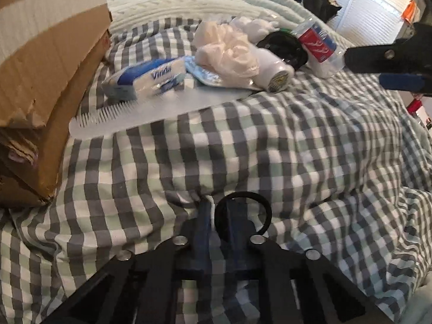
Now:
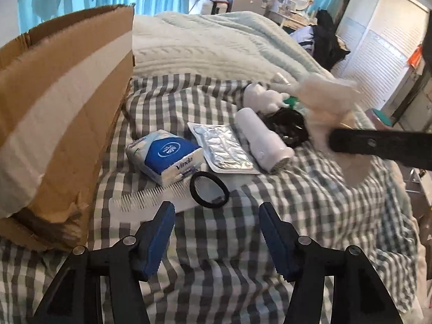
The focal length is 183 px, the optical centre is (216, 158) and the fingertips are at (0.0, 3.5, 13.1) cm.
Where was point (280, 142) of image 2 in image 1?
[273, 56]
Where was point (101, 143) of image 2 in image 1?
[71, 73]
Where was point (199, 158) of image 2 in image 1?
[180, 68]
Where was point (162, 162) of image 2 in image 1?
[135, 75]
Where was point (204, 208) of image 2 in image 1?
[189, 116]
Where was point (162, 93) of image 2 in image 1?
[142, 38]
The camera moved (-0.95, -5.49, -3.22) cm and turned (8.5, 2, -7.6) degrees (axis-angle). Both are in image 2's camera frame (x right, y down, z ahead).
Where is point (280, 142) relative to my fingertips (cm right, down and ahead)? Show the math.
Match in image 1: (273, 56)
Lens distortion: too large to triangulate
Depth by eye ≈ 22.2 cm
Right of the camera ≈ 8.2 cm
Down from the camera ≈ -2.1 cm
Offset = (right, down, depth) - fingertips = (8.2, -2.1, 22.2) - (0.0, 3.5, 13.1) = (8.2, -5.6, 9.1) cm
Would closing now pinch that exact spot? no
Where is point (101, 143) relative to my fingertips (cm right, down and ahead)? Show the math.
Match in image 1: (71, 73)
Lens distortion: too large to triangulate
Depth by eye ≈ 13.8 cm
Right of the camera ≈ -10.2 cm
Down from the camera ≈ -1.4 cm
Offset = (right, down, depth) - fingertips = (-10.2, -1.4, 13.8) - (0.0, 3.5, 13.1) = (-10.2, -4.9, 0.7) cm
Would closing now pinch that exact spot? no
